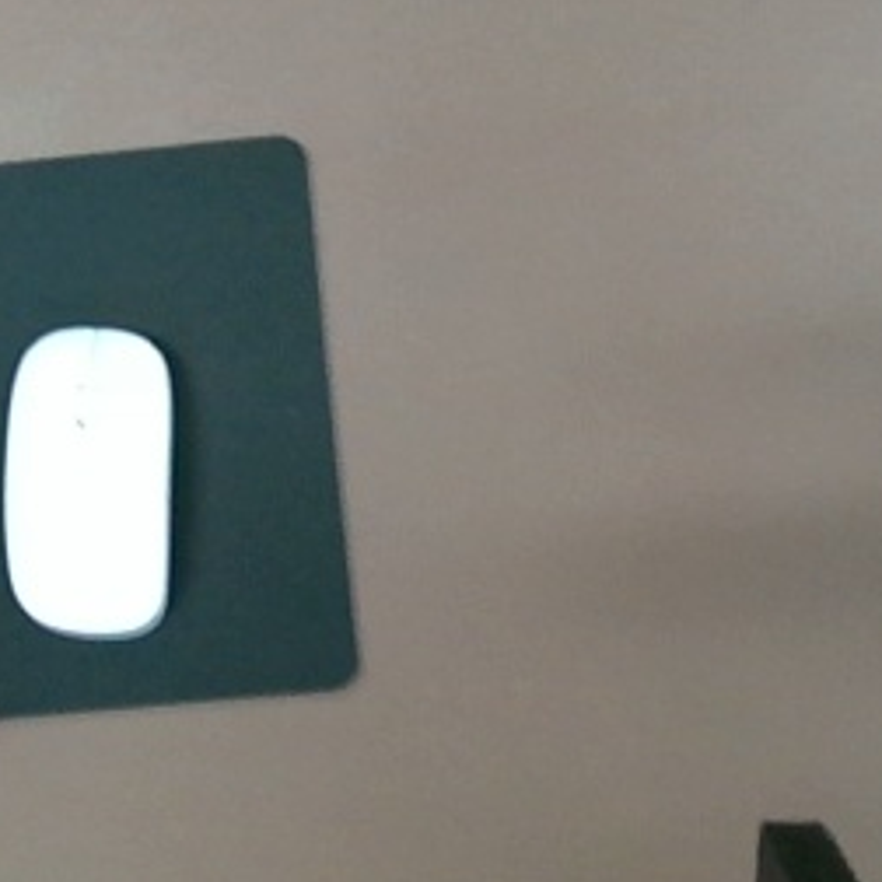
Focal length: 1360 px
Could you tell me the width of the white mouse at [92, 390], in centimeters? 5.8cm
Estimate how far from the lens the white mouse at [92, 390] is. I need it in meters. 0.485m
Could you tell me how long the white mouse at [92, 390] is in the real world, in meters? 0.114m
